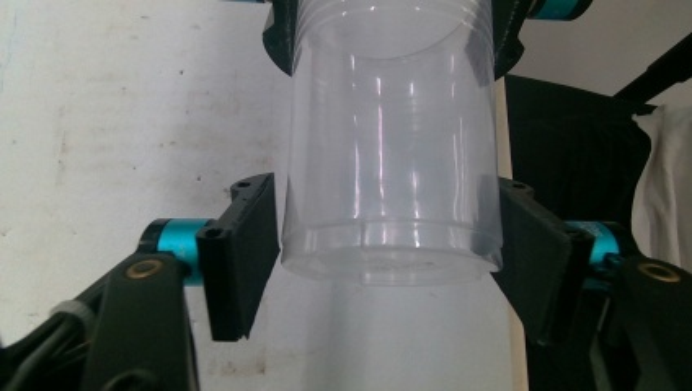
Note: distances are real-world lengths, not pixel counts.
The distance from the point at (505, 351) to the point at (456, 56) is 18.0 centimetres.
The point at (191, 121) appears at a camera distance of 21.3 centimetres.
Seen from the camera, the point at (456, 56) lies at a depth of 8.8 centimetres.
